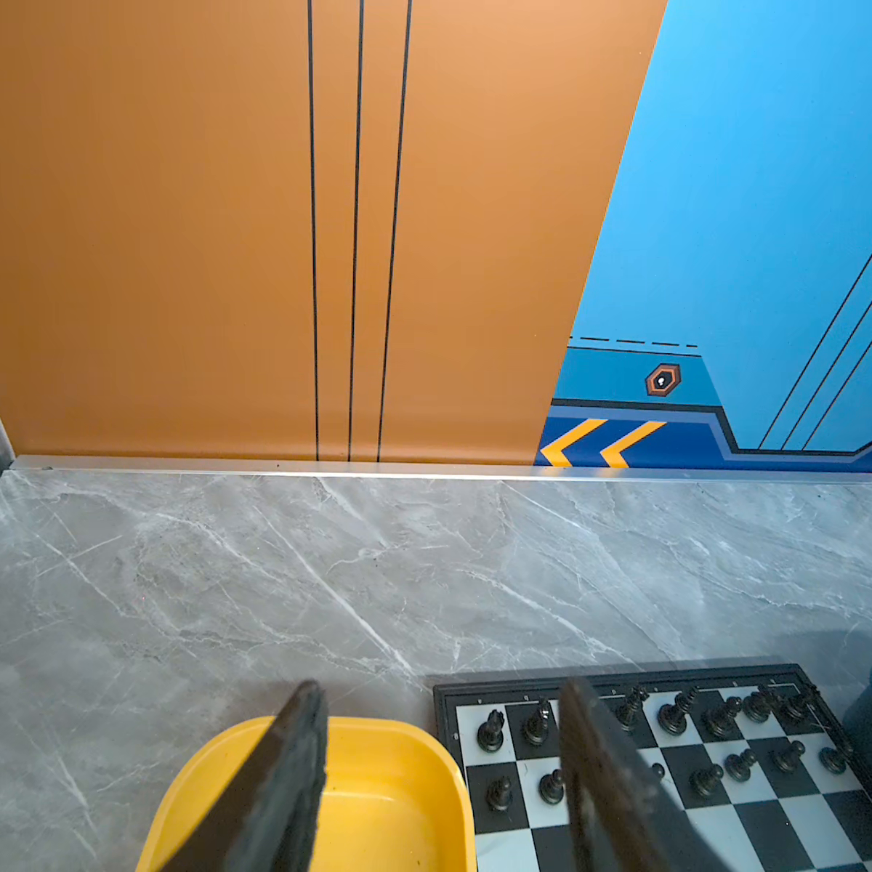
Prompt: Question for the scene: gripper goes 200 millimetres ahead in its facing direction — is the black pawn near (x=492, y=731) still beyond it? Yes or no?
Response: no

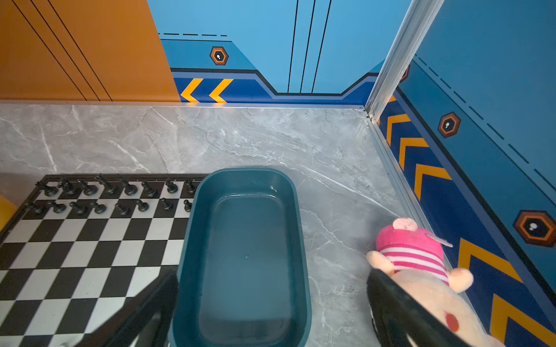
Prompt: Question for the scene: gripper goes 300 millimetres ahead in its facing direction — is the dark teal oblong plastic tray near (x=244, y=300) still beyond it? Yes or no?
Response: no

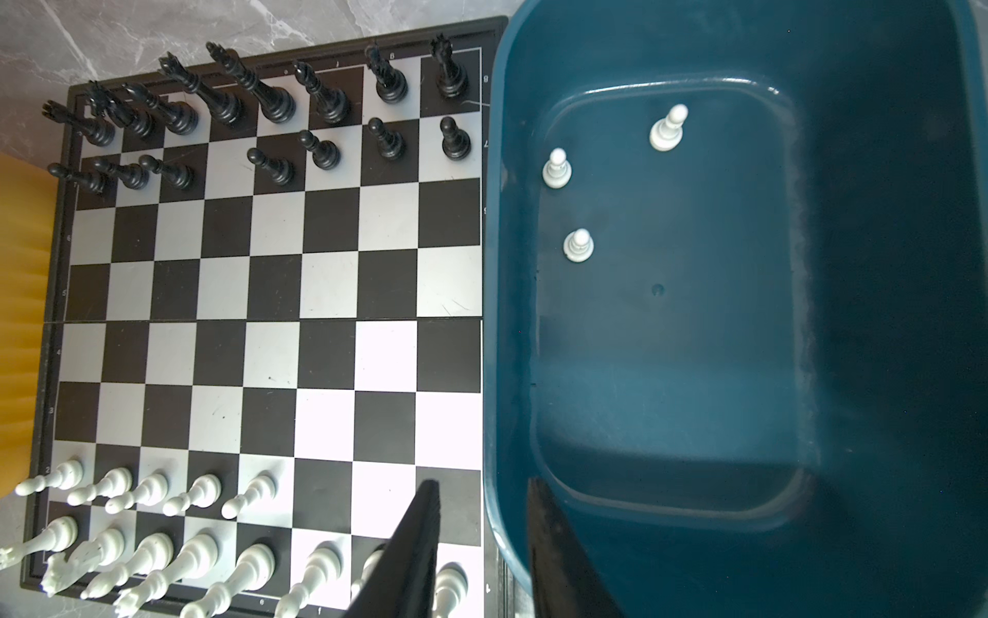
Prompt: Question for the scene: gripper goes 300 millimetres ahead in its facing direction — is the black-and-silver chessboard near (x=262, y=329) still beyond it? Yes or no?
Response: no

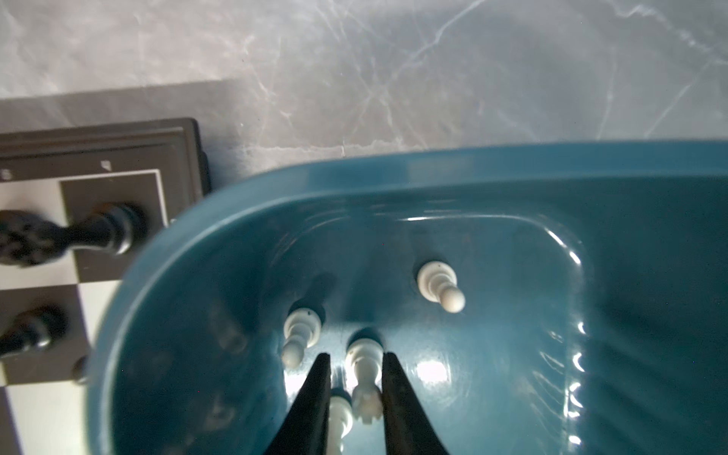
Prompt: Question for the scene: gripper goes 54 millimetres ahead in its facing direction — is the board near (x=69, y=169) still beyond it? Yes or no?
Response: no

